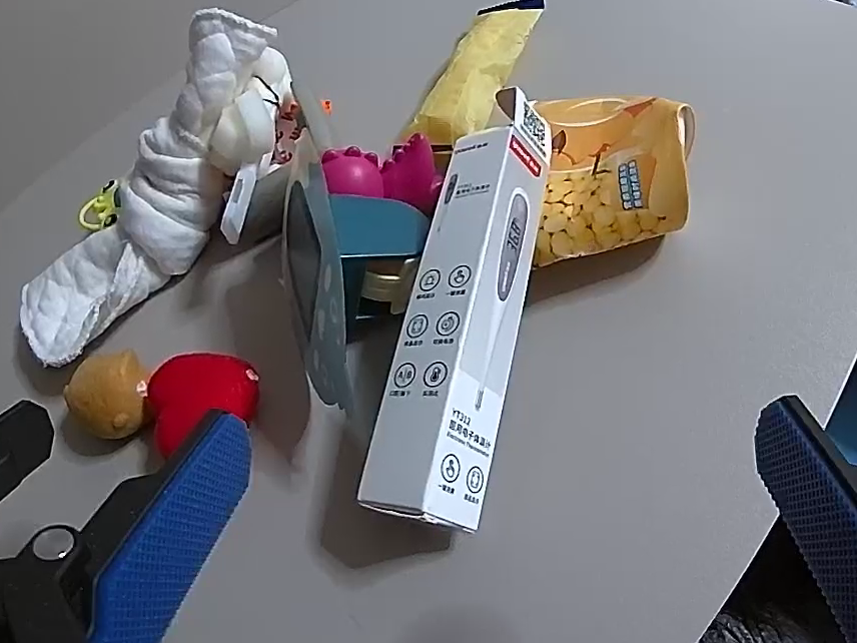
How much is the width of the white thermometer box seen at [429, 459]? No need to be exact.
4 cm
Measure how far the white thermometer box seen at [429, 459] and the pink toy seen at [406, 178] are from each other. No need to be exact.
13 cm
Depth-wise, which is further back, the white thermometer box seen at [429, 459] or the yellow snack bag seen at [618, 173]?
the yellow snack bag
